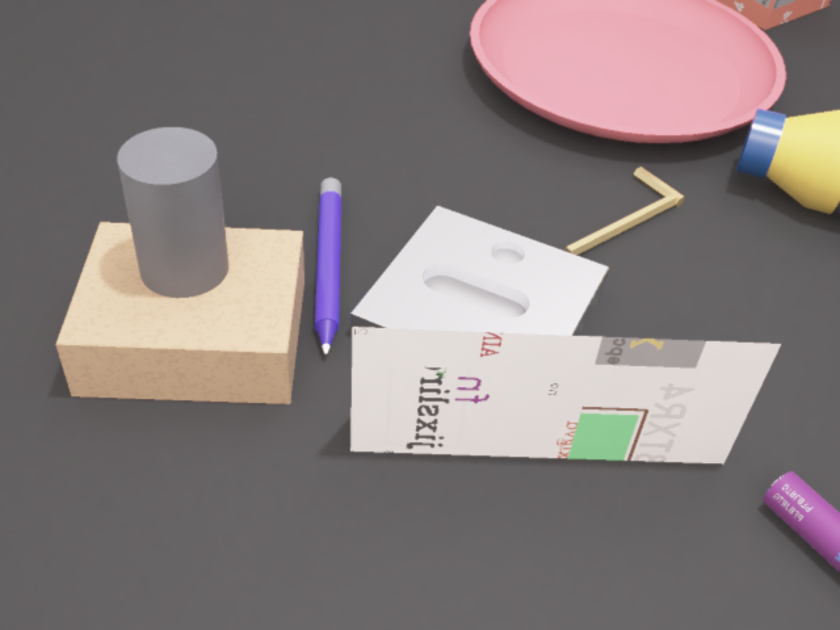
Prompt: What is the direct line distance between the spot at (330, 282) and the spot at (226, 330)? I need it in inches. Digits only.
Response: 2.3

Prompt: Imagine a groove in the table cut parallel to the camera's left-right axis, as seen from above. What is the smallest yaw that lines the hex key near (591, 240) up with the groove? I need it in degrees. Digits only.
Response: 37

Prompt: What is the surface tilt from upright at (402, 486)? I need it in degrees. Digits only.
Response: 90

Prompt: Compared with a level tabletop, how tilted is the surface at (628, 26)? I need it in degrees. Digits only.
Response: 0

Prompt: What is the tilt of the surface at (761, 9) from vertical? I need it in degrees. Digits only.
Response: 0

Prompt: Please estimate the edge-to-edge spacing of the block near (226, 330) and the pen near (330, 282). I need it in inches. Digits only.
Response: 0.2

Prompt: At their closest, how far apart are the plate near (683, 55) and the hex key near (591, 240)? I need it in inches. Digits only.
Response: 0.5

